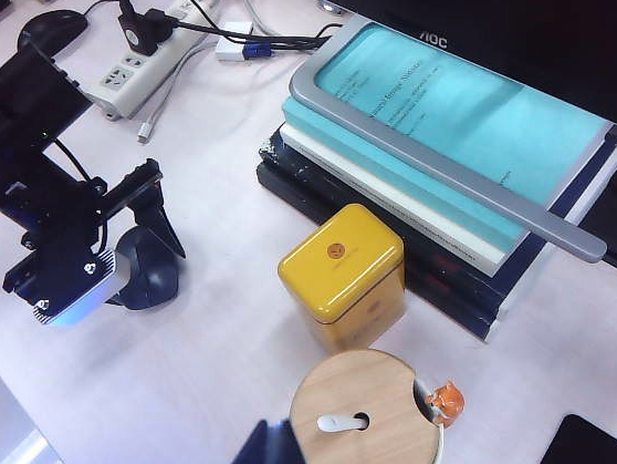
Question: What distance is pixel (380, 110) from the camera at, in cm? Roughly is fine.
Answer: 46 cm.

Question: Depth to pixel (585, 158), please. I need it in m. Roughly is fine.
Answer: 0.43 m.

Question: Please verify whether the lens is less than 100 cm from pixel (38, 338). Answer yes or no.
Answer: Yes.

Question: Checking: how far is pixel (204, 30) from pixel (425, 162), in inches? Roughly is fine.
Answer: 15 in.

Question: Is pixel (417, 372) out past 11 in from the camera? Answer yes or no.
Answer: Yes.

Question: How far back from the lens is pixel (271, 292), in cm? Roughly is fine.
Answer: 50 cm.

